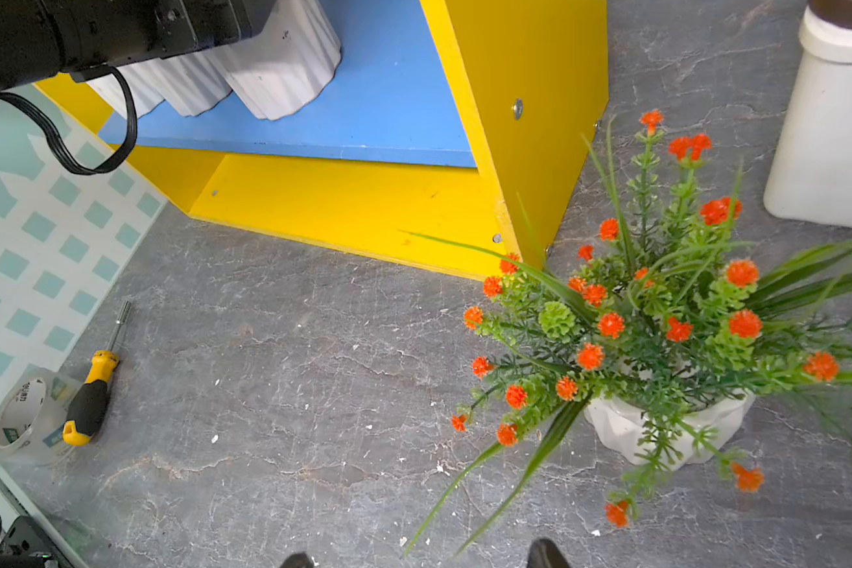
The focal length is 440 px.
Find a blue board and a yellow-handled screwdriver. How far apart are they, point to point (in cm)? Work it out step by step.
Blue board: at (384, 115), depth ≈ 29.7 cm
Yellow-handled screwdriver: at (86, 412), depth ≈ 49.2 cm
Gap in the image plane ≈ 41.2 cm
Depth gap = 49.2 - 29.7 = 19.5 cm
Straight-line distance = √(gap in the image plane² + depth gap²) = √(41.2² + 19.5²) = 45.6 cm
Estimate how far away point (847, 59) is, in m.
0.20
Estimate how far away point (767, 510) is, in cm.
24.3
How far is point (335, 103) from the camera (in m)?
0.33
